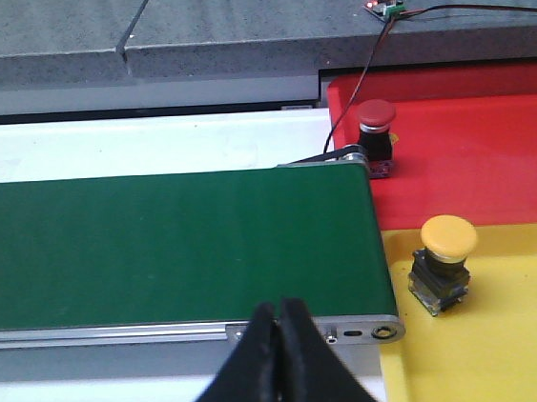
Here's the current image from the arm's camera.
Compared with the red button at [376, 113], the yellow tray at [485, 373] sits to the right in the photo.
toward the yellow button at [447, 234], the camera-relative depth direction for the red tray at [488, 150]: closer
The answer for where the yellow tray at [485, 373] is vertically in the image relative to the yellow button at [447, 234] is down.
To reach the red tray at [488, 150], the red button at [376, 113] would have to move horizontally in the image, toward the right.
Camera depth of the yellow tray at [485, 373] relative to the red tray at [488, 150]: closer.
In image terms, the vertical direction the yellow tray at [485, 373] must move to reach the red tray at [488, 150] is up.
